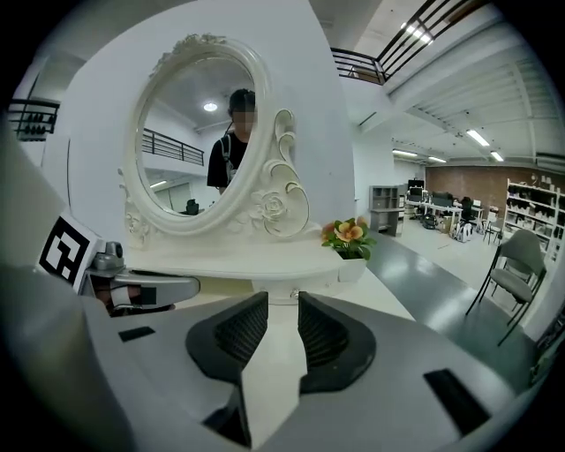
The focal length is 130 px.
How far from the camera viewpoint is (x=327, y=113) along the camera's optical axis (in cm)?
26.3

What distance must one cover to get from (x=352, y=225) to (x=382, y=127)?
13.386ft

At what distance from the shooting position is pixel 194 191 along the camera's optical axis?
336.5 centimetres

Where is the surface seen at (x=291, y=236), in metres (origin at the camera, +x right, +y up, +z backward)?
(0.019, -0.024, -0.303)

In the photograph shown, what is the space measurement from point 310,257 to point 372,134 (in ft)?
12.817

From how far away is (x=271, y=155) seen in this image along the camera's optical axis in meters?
0.260

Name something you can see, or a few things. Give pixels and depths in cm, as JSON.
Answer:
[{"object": "knob", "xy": [293, 294], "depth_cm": 22.4}]

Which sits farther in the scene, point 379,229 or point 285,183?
point 379,229

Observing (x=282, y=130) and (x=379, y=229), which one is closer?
(x=282, y=130)

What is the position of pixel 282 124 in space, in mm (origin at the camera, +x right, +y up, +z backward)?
(-3, 212, -242)

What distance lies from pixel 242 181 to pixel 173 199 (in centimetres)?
464.9

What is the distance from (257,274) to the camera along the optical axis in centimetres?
20.0

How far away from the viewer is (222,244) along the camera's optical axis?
1.044ft

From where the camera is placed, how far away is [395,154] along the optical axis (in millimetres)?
2816

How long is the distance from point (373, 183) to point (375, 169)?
34.1 centimetres

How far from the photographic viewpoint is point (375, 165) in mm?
2781

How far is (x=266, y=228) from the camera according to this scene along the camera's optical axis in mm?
299

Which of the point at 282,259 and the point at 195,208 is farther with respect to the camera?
the point at 195,208
